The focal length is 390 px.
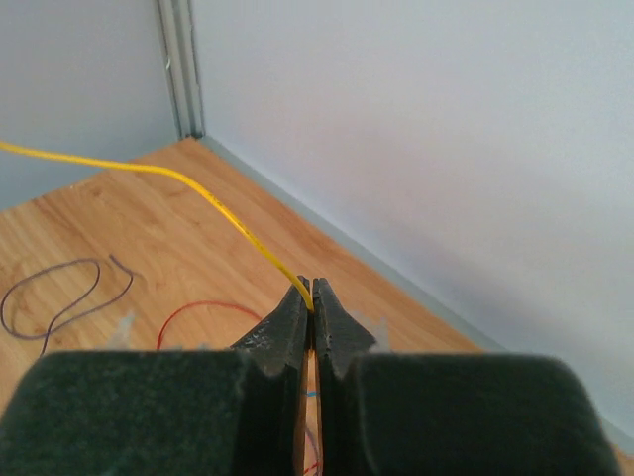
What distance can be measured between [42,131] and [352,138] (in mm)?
360

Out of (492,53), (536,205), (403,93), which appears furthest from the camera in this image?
(403,93)

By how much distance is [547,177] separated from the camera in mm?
265

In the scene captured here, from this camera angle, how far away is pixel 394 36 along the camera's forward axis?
0.970 ft

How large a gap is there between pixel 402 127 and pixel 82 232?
1.118 feet

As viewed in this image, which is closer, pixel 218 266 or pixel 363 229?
pixel 218 266

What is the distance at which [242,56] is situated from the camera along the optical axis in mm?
438

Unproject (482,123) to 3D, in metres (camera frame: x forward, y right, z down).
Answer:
(0.279, 0.123, -0.082)

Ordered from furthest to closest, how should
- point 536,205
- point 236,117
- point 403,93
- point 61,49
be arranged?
point 236,117 → point 61,49 → point 403,93 → point 536,205

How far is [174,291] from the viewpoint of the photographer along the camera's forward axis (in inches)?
14.23

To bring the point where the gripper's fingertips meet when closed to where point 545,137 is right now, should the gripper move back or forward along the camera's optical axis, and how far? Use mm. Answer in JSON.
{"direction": "forward", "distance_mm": 105}

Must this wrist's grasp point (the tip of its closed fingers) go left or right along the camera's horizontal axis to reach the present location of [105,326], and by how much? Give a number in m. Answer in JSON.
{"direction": "left", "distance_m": 0.174}

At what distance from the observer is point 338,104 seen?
14.58 inches

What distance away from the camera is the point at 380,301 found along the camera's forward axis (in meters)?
0.37

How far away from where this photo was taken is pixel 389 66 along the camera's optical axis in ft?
1.02

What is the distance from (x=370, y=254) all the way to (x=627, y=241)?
22.8 centimetres

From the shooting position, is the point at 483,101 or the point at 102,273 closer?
the point at 483,101

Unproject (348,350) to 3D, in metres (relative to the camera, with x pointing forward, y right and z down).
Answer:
(0.080, 0.007, 0.024)

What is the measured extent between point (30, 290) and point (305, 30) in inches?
13.73

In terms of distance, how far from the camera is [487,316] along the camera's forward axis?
0.36 meters

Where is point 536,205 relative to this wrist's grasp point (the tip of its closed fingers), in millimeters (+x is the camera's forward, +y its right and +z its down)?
(131, 169, -41)

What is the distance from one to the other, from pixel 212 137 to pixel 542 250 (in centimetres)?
46.1

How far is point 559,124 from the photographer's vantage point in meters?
0.24

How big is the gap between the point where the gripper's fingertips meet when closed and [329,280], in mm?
239

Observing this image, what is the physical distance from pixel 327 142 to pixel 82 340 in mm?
292

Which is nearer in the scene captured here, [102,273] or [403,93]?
[403,93]

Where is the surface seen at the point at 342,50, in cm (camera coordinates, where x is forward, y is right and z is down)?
(33.6, 2.5, -16.3)
